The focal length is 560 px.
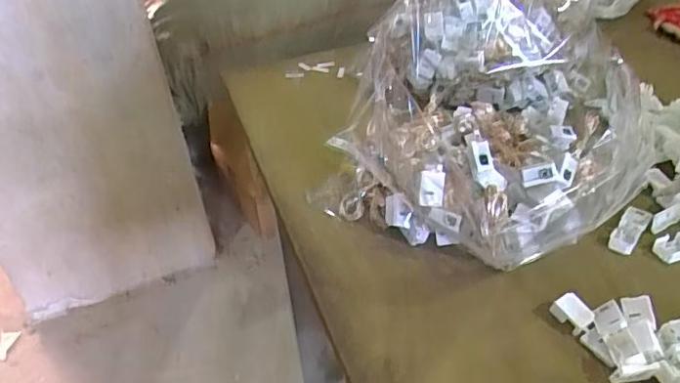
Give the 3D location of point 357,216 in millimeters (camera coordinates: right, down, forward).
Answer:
(15, 21, 476)

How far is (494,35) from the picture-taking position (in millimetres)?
525

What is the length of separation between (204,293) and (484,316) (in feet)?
3.231

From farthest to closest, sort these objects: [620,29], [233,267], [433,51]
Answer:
[233,267] > [620,29] > [433,51]

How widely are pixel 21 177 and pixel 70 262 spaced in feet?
0.729

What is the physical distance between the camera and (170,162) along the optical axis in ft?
3.824

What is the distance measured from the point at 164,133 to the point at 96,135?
130 millimetres

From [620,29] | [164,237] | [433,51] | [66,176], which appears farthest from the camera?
[164,237]

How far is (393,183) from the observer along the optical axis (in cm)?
46.5

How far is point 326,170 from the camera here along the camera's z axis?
1.693 ft

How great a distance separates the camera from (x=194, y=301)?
1273 mm

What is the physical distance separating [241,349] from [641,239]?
914 mm

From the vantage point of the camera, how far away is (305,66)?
67.9 centimetres

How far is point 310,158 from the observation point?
0.535 m

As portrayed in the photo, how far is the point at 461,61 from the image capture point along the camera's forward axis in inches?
21.39

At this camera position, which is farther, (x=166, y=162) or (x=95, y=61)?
(x=166, y=162)

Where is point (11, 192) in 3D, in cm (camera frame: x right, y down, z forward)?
(-60.6, 0.3, 102.9)

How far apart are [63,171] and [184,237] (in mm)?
299

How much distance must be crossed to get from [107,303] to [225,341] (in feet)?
1.025

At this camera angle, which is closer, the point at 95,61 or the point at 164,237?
the point at 95,61

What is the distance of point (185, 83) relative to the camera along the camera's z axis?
1.346 meters

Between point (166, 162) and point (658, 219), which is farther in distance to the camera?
point (166, 162)

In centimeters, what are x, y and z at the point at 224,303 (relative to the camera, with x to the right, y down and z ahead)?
(-25.7, 24.8, 124.1)
